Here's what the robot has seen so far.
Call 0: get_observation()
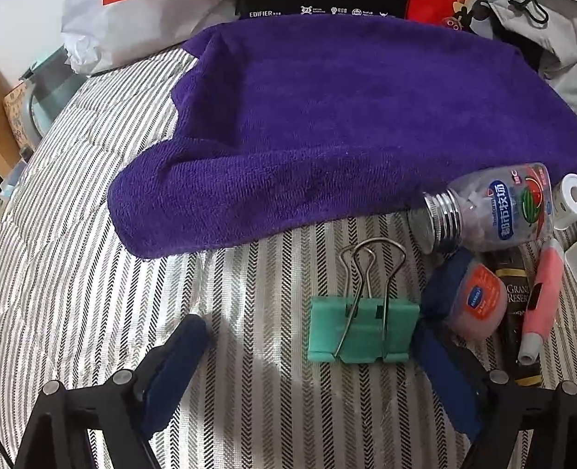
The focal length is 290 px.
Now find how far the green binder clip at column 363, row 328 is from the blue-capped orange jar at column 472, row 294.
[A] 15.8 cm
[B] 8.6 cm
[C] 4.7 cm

C

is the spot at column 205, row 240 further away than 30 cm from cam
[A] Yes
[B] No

B

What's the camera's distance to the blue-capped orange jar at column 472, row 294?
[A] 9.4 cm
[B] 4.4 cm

A

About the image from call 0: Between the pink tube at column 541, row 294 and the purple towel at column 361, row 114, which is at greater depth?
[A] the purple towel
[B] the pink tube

A

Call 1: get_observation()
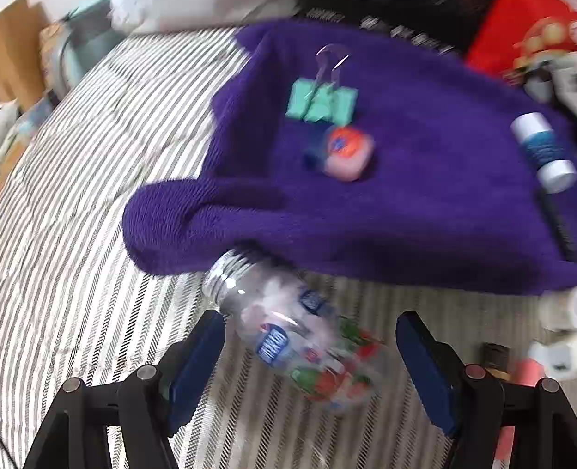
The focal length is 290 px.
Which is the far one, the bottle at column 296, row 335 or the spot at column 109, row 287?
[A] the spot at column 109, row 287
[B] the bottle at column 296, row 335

A

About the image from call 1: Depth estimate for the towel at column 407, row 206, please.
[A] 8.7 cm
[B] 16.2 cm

B

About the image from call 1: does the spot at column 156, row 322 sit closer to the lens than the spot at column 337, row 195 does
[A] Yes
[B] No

A

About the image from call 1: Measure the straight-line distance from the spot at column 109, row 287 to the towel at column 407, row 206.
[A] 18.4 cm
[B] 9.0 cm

A

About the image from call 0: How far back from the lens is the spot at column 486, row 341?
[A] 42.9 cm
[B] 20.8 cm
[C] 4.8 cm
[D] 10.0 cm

D

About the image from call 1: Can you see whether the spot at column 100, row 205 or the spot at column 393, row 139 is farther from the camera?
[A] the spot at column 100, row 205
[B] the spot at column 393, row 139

B

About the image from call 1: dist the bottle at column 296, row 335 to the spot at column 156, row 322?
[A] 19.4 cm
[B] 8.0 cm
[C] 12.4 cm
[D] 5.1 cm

B

